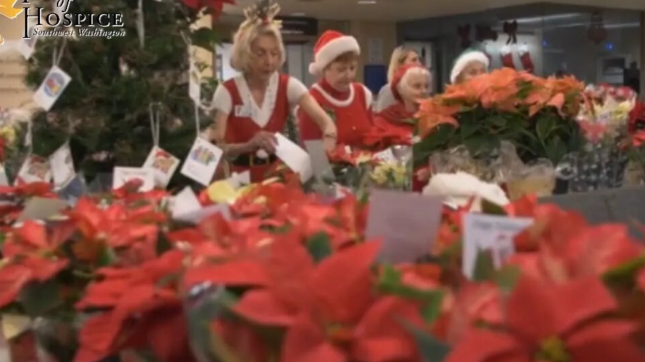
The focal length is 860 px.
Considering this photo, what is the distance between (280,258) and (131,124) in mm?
1429

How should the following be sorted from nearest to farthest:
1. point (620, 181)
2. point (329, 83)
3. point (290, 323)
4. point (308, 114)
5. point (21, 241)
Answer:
1. point (290, 323)
2. point (21, 241)
3. point (620, 181)
4. point (308, 114)
5. point (329, 83)

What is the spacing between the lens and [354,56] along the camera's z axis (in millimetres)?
4450

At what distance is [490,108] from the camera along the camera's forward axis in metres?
2.34

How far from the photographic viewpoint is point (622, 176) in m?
2.77

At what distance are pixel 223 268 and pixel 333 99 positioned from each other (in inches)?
145

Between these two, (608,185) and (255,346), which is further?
(608,185)

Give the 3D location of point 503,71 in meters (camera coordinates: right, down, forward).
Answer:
(0.51, -0.31, 2.39)

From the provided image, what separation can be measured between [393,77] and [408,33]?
24.2ft

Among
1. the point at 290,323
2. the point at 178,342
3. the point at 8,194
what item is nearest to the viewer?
the point at 290,323

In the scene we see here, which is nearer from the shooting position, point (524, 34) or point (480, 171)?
point (480, 171)

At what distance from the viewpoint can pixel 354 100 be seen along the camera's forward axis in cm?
443

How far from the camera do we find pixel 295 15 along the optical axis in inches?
441

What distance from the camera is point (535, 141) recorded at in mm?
2391

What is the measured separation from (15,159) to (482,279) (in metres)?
2.09

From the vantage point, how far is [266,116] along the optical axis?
11.3 feet

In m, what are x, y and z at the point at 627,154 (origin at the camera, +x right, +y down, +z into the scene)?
(0.99, -0.09, 2.76)

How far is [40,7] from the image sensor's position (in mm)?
2157

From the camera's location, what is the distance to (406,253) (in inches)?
35.2

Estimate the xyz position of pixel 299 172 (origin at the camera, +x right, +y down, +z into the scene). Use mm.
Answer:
(-53, -20, 1958)

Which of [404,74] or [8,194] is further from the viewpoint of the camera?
[404,74]

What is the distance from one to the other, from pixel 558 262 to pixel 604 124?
2.01m

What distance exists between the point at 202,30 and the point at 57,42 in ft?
1.17
